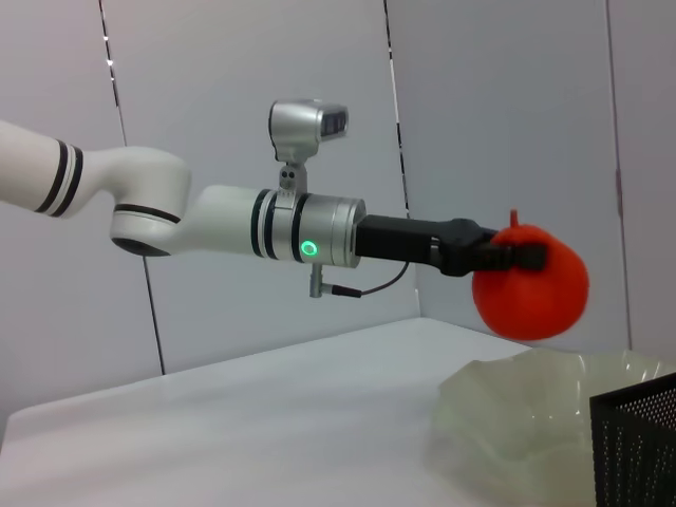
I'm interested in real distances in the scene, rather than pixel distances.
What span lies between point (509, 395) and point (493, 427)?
0.042 meters

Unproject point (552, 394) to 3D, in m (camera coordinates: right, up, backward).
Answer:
(0.184, -0.124, -0.569)

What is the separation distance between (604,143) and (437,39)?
31.3 centimetres

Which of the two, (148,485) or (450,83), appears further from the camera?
(450,83)

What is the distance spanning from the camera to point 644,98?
1.994ft

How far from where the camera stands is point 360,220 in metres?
0.512

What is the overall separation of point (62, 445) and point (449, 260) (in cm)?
44.9

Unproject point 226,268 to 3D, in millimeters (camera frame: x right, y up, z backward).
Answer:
(-168, -20, -905)

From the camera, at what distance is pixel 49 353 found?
0.822 metres

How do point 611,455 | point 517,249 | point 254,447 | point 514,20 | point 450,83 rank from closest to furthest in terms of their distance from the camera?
point 611,455, point 517,249, point 254,447, point 514,20, point 450,83

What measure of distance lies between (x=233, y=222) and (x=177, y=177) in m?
0.085

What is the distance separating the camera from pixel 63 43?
31.41 inches

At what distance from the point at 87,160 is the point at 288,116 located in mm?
182

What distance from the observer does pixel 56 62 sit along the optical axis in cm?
79.7

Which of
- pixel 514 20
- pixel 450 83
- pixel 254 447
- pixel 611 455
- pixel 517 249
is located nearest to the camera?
pixel 611 455

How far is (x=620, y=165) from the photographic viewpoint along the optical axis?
646 millimetres

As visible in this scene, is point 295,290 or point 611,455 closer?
point 611,455

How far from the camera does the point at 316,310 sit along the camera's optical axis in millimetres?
964

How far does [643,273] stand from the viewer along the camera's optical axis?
25.16 inches

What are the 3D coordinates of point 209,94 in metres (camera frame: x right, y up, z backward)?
(-0.184, 0.218, -0.873)

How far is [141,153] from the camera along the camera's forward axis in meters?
0.551

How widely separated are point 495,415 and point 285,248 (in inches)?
9.01

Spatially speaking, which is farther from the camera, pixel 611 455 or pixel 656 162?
pixel 656 162
